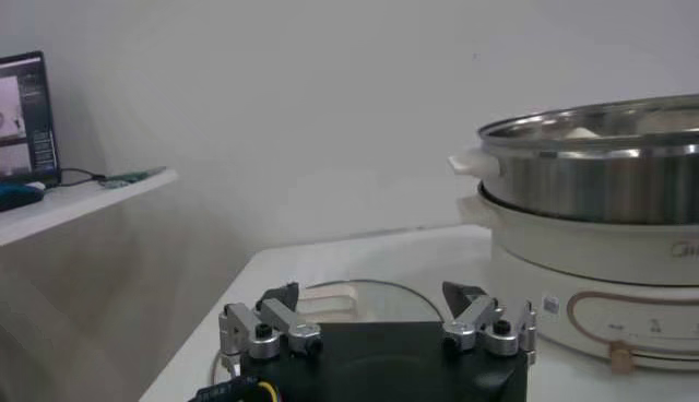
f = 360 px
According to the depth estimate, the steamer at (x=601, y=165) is twenty-nine centimetres from the camera.
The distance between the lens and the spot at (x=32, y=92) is sixty-seven centimetres.
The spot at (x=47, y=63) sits seventy-two centimetres from the camera.
